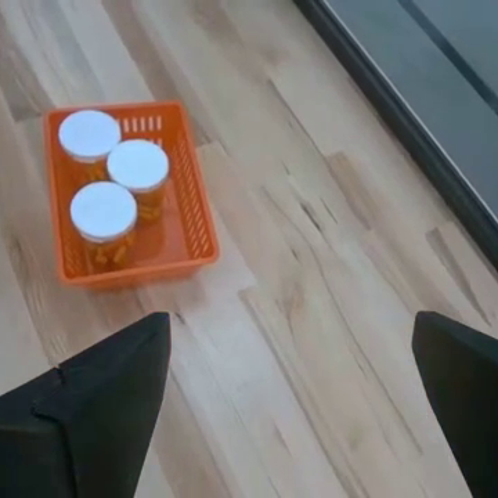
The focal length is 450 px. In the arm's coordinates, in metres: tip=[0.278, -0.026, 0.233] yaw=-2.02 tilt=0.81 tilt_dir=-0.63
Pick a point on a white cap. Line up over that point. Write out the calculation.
White cap: pixel (103, 202)
Where the gripper would land: (200, 416)
Error right in the picture ≈ -0.082 m
Error up in the picture ≈ 0.136 m
Picture right, in the arm's axes = (cos(yaw), sin(yaw)) = (cos(-2.02), sin(-2.02)) = (-0.434, -0.901)
Picture up, in the arm's axes = (-sin(yaw), cos(yaw)) = (0.901, -0.434)
Move = error right × picture right + error up × picture up = -0.082 × (-0.434, -0.901) + 0.136 × (0.901, -0.434) = (0.158, 0.015) m
Goal = tip + move = (0.278, -0.026) + (0.158, 0.015) = (0.436, -0.011) m
Distance to move = √(0.158² + 0.015²) = 0.159 m
Lined up already (within 0.02 m)? 0.159 ≥ 0.02, so no
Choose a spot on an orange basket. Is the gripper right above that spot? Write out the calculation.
Orange basket: pixel (176, 242)
Where the gripper would land: (200, 416)
Error right in the picture ≈ -0.028 m
Error up in the picture ≈ 0.141 m
Picture right, in the arm's axes = (cos(yaw), sin(yaw)) = (cos(-2.02), sin(-2.02)) = (-0.434, -0.901)
Picture up, in the arm's axes = (-sin(yaw), cos(yaw)) = (0.901, -0.434)
Move = error right × picture right + error up × picture up = -0.028 × (-0.434, -0.901) + 0.141 × (0.901, -0.434) = (0.139, -0.036) m
Goal = tip + move = (0.278, -0.026) + (0.139, -0.036) = (0.417, -0.062) m
Distance to move = √(0.139² + (-0.036)²) = 0.144 m
Lined up (within 0.02 m)? 0.144 ≥ 0.02, so no
